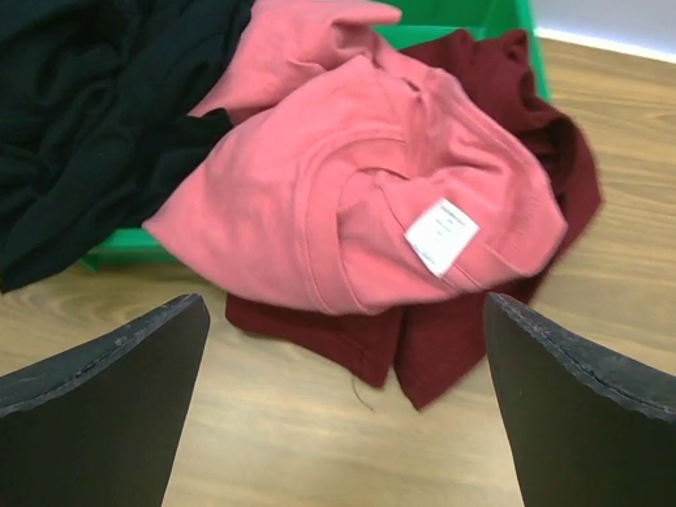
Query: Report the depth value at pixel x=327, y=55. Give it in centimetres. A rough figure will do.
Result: 32
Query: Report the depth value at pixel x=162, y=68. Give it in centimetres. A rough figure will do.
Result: 29
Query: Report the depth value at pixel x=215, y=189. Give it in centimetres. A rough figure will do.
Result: 30
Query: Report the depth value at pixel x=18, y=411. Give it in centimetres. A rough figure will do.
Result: 7
